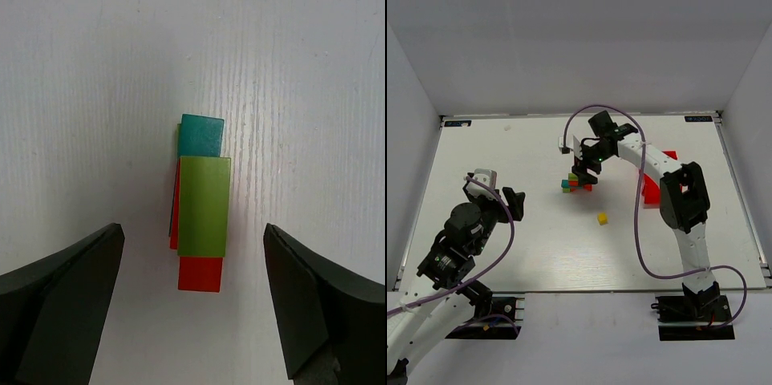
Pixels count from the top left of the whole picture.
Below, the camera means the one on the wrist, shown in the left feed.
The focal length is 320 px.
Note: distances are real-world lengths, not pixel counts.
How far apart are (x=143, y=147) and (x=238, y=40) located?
0.098m

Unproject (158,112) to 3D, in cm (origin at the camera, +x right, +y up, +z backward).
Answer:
(-2.3, 5.5, -22.0)

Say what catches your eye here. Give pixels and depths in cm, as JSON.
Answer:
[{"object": "painted wood block tower", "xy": [199, 274], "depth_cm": 18.1}]

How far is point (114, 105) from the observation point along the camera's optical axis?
0.220 m

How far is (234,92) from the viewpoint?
8.58 inches

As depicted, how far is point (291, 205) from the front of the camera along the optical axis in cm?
22.6

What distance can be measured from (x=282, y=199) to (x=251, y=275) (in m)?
0.061

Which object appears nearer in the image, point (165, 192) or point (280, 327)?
point (280, 327)

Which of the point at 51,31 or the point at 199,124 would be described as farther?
the point at 51,31

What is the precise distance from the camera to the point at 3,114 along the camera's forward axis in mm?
222

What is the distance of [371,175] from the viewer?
223 mm

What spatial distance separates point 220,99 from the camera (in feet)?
0.717

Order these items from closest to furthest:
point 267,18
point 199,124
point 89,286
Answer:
point 89,286 < point 199,124 < point 267,18

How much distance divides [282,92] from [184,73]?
0.070 metres

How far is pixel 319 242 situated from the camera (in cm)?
22.8

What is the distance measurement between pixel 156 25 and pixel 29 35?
86 millimetres

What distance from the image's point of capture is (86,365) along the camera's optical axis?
10.9 cm

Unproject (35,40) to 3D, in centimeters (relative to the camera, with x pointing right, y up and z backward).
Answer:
(-10.6, 10.2, -21.6)
